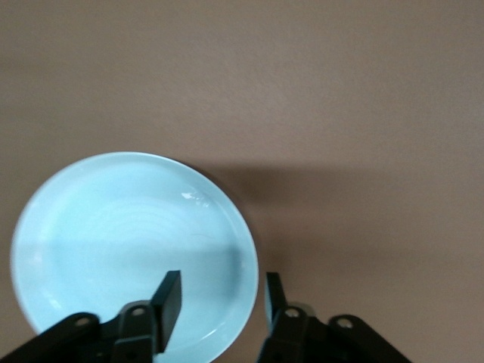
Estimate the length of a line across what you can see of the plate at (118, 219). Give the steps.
Physical size ≈ 19.0 cm
Opposite edges: (17, 224), (257, 282)
Size in the image = sqrt((257 - 17)^2 + (282 - 224)^2) = 247 px
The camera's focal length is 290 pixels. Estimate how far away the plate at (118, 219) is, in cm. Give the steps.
Distance = focal length * physical size / size in the image = 290 * 19.0 / 247 = 22.3 cm
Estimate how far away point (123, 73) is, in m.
0.219
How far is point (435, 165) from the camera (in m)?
0.227
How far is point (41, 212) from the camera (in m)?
0.226
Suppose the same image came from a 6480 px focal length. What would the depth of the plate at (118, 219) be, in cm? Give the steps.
Distance = focal length * physical size / size in the image = 6480 * 19.0 / 247 = 498.5 cm
